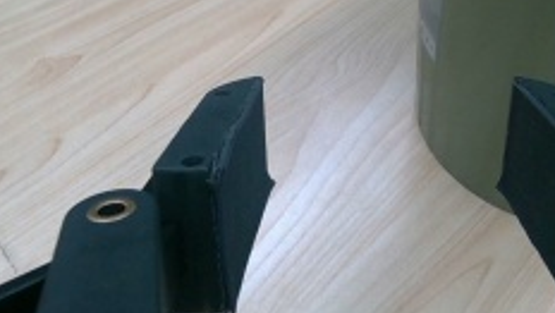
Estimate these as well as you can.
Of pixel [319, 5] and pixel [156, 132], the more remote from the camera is pixel [319, 5].
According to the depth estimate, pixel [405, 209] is 0.277 m from the camera.
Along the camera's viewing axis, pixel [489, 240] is 0.260 m out.
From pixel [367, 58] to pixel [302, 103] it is 0.061 m.
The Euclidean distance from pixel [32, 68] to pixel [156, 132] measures 0.113 m.
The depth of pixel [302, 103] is 0.331 m.
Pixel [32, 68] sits 0.373 m from the camera.
